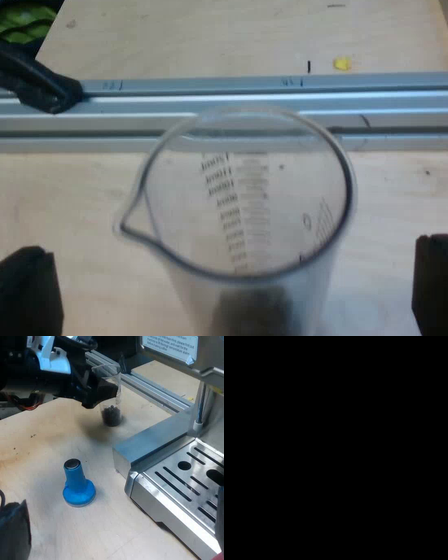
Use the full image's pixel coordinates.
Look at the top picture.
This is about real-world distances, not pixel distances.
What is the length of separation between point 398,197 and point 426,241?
0.141m

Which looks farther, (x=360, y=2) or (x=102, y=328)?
(x=360, y=2)

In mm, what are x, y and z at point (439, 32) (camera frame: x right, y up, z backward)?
(142, 89, -329)

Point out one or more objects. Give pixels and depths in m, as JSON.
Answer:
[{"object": "metal rail", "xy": [280, 101], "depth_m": 0.259}]

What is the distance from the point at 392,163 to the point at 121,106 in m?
0.148

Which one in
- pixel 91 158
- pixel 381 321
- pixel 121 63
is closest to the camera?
pixel 381 321

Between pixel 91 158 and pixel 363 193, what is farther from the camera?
pixel 91 158

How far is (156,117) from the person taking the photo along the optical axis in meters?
0.260

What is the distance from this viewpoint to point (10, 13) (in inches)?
45.67

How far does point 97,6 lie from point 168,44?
0.078 m

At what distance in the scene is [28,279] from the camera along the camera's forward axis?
0.104 metres

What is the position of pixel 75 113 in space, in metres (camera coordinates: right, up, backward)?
(-0.079, 0.029, -0.263)

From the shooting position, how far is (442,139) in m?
0.259

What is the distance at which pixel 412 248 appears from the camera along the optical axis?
0.231 meters

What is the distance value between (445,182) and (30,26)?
3.698 ft

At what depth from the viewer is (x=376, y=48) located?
323 mm

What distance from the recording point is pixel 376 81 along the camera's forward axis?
262mm

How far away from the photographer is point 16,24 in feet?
3.851
